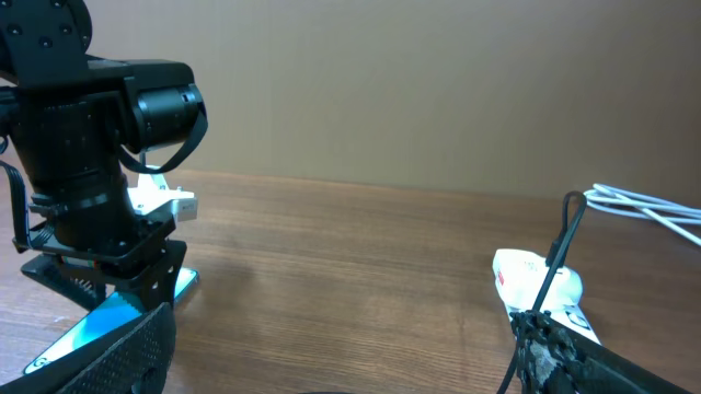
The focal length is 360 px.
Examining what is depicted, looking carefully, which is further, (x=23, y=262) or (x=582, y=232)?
(x=582, y=232)

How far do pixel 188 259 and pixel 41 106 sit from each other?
249 mm

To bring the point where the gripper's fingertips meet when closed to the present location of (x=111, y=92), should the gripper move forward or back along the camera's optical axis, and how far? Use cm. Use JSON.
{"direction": "forward", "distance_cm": 13.8}

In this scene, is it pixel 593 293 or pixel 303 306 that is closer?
pixel 303 306

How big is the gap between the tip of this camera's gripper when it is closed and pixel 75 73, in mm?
226

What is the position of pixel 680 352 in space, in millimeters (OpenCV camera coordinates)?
(306, 144, 323)

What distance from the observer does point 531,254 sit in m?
0.358

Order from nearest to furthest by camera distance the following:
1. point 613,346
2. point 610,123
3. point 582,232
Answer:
1. point 613,346
2. point 582,232
3. point 610,123

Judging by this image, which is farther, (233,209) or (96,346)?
(233,209)

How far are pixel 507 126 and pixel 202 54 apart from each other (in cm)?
51.8

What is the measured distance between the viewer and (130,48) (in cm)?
59.8

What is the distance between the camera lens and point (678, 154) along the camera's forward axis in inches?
22.21

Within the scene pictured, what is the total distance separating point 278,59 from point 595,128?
1.707 ft

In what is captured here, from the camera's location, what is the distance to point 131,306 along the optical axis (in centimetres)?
31.0

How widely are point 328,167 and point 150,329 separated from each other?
571 millimetres

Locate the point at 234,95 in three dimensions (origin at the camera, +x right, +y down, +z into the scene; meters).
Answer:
(-0.193, -0.173, 0.611)

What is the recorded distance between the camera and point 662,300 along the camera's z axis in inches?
15.21

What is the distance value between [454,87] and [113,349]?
573mm

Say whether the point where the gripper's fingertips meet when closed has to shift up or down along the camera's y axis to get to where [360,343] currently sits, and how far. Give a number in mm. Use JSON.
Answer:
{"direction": "down", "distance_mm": 98}

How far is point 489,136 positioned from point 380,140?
0.179m

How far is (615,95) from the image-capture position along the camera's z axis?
1.764 feet

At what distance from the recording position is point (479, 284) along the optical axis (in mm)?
402

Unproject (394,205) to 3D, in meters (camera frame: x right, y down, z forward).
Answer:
(0.077, 0.015, 0.572)

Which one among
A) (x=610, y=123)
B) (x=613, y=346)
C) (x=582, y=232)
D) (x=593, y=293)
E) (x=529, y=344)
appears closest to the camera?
(x=529, y=344)

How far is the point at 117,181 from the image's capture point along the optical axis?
10.09 inches

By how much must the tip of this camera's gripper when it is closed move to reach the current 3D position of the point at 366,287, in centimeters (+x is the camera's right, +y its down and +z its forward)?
(2.2, 6.6, 29.6)

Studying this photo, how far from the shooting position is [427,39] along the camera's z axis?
53.6 cm
